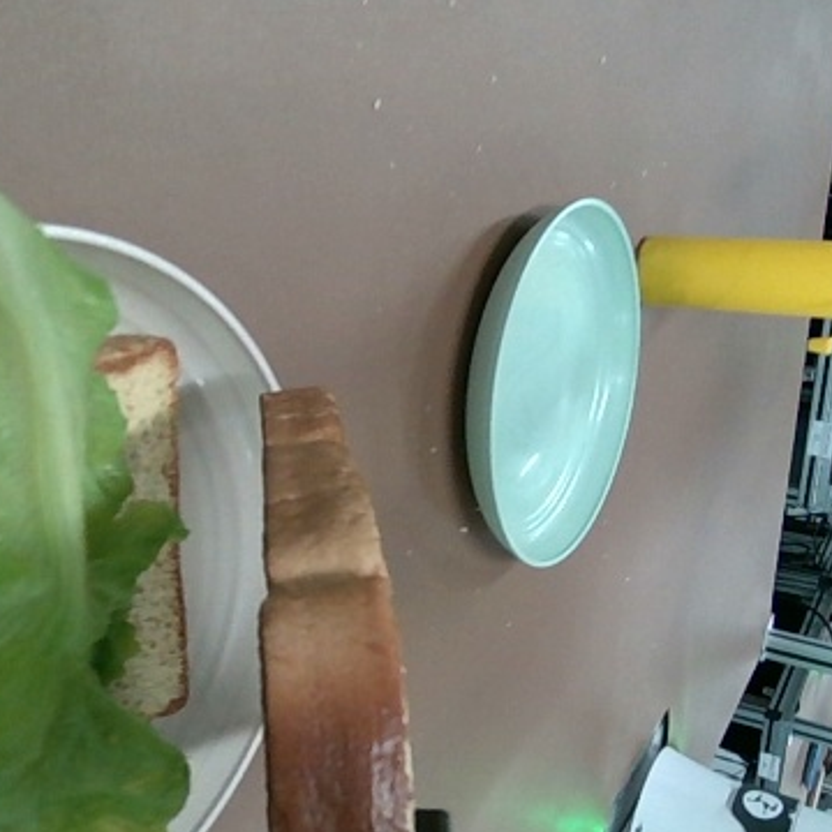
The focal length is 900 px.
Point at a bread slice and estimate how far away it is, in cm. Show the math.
Location: (340, 780)
Edge pixels: (267, 730), (405, 724)
Apparent size = √((405 - 267)² + (730 - 724)²) = 138 px
Real size ≈ 1.9 cm
Distance = focal length · real size / apparent size = 900 · 1.9 / 138 = 12.4 cm
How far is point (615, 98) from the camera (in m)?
0.55
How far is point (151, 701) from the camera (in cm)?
27.0
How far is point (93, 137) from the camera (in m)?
0.25
